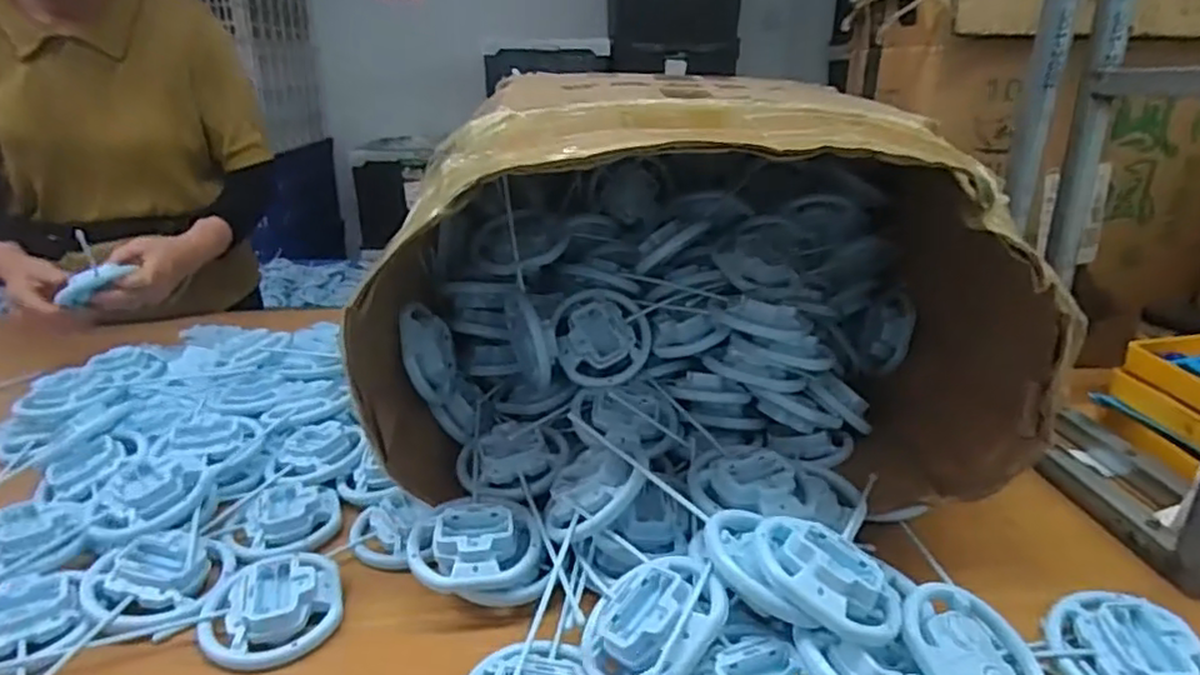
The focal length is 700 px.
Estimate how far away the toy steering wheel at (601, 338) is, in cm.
71.8
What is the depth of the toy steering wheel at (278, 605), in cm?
54.1
